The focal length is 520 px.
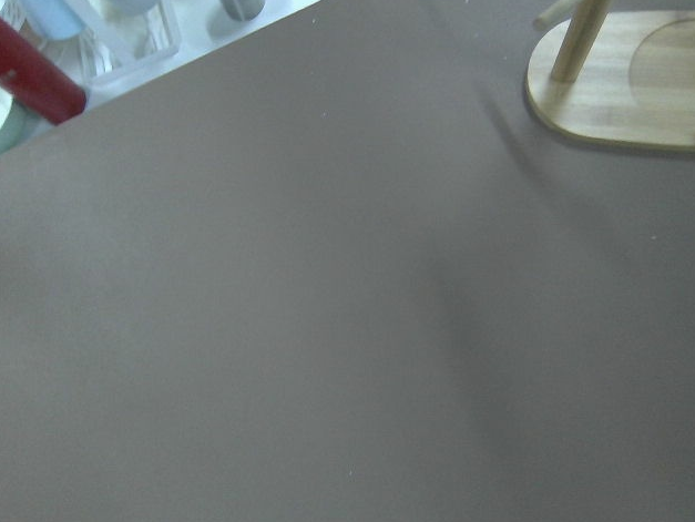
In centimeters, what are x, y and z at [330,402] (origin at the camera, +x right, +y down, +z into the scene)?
(-1.5, 12.6, 45.8)

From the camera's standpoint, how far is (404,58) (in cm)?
52.9

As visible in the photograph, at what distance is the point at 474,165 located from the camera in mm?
490

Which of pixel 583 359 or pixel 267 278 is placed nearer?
pixel 583 359

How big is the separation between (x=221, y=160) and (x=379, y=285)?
8.36 inches

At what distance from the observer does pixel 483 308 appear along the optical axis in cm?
45.7

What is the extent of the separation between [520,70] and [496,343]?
26.8 centimetres

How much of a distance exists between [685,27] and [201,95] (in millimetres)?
483

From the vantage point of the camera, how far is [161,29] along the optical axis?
2.315ft

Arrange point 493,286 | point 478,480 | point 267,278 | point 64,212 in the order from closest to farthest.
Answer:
point 478,480, point 493,286, point 267,278, point 64,212

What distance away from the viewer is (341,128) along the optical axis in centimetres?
52.1

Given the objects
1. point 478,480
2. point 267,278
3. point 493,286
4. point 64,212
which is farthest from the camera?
point 64,212

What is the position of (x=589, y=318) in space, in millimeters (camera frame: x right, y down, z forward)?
(207, 49, 442)

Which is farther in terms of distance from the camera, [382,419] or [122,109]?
[122,109]

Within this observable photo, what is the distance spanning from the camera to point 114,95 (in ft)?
2.27

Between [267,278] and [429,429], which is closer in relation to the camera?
[429,429]

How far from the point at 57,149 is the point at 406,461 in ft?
1.61

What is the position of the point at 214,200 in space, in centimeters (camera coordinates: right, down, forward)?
(-13.5, -6.2, 52.3)

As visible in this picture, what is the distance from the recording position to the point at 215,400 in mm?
474

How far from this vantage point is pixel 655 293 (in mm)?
439

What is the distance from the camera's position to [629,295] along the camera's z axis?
1.448 ft

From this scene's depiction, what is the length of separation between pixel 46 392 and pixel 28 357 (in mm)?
42

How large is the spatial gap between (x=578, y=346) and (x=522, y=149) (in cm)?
18.7
